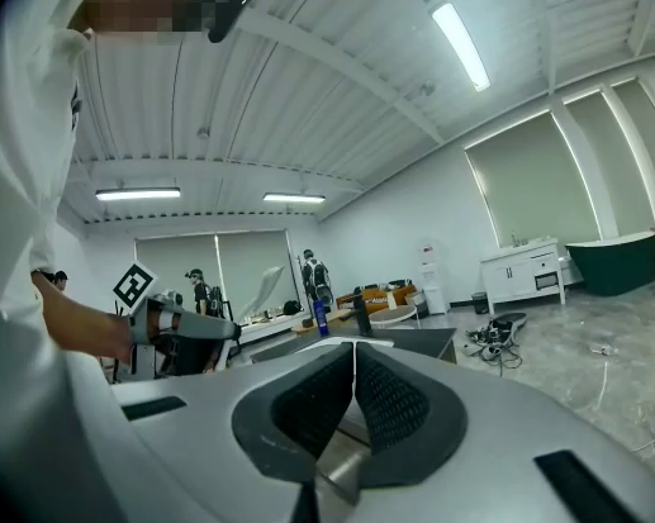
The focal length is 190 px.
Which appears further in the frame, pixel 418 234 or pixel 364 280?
pixel 364 280

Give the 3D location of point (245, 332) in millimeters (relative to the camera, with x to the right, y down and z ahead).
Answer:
(-1840, 1571, 4047)

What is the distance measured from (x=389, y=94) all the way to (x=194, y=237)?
179.12 inches

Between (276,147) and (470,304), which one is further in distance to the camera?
(470,304)

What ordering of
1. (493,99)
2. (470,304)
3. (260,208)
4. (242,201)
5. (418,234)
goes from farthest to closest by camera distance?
(260,208) > (242,201) > (418,234) > (470,304) > (493,99)

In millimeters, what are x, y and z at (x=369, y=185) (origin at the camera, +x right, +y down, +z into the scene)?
(877, -1637, 3835)

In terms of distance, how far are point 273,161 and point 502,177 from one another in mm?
3607

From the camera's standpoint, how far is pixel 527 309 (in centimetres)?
163.8

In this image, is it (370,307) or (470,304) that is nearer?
(470,304)

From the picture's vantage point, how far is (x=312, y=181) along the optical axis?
330.6 centimetres

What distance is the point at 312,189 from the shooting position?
3.87 m

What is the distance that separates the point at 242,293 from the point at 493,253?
511.5 centimetres

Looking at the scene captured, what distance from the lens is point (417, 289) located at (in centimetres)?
348.9

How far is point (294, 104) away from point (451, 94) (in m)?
2.03

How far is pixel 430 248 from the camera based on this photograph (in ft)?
9.72

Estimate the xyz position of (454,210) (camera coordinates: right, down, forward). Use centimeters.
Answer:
(214.2, -85.4, 274.8)

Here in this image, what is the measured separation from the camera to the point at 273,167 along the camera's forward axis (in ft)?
9.40

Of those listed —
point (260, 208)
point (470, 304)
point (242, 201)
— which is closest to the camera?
point (470, 304)

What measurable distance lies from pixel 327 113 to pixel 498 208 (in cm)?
285.1

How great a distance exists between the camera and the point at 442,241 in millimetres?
2985

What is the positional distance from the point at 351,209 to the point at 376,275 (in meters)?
1.75

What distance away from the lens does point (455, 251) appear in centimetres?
283.1

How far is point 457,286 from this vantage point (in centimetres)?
285.0
